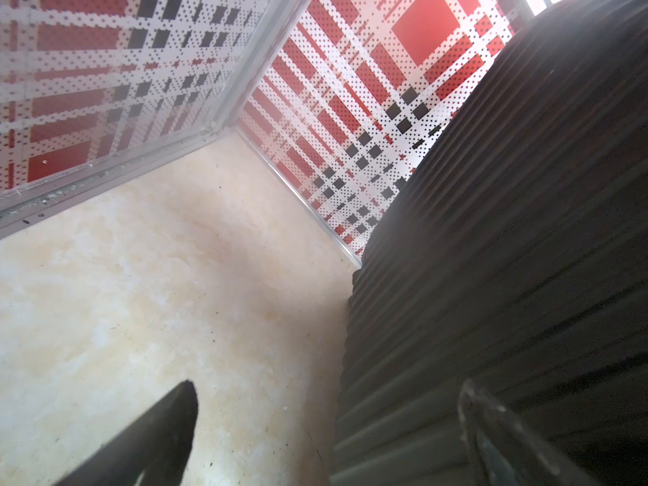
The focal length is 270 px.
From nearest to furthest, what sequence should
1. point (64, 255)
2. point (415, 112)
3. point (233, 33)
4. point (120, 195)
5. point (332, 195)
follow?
point (64, 255) → point (120, 195) → point (233, 33) → point (415, 112) → point (332, 195)

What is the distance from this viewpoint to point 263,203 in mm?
491

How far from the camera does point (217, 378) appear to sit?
1.004ft

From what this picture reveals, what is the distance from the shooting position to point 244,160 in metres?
0.51

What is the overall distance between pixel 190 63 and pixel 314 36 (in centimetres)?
20.2

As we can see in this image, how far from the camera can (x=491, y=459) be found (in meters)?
0.08

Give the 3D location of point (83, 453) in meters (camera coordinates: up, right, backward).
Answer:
(-0.154, -0.188, -0.216)

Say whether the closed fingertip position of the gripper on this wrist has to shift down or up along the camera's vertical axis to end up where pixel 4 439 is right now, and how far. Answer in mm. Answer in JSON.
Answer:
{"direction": "down", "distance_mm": 79}

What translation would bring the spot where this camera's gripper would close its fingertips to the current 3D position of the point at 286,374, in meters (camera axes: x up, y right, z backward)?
(-0.113, -0.051, -0.267)

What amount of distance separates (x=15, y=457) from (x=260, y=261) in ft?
0.92

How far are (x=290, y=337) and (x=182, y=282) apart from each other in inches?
6.32

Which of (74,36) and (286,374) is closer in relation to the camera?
(74,36)

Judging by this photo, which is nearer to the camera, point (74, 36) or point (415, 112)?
point (74, 36)

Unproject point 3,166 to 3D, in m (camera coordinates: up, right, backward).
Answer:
(0.068, -0.307, -0.263)

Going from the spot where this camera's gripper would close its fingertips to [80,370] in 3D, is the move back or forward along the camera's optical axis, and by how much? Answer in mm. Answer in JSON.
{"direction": "forward", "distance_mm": 140}

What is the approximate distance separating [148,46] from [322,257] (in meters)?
0.38

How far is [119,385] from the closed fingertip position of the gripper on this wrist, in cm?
25.0

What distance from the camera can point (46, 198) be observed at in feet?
0.94

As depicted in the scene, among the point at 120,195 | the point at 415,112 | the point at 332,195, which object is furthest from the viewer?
the point at 332,195

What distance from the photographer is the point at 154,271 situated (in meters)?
0.31

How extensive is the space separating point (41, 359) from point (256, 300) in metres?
0.21

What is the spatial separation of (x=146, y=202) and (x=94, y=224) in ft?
0.20

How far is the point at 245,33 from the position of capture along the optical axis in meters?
0.42

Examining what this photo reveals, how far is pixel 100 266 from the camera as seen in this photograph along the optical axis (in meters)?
0.28

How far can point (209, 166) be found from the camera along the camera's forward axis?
0.44 m

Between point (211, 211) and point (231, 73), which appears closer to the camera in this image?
point (211, 211)

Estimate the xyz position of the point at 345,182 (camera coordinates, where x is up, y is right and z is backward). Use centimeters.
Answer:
(11.9, 4.6, -57.4)
